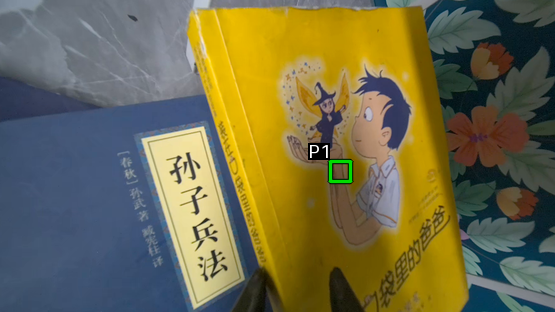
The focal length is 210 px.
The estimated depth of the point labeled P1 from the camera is 4.3 inches.
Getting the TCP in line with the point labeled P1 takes 0.9 inches right and 1.3 inches up.
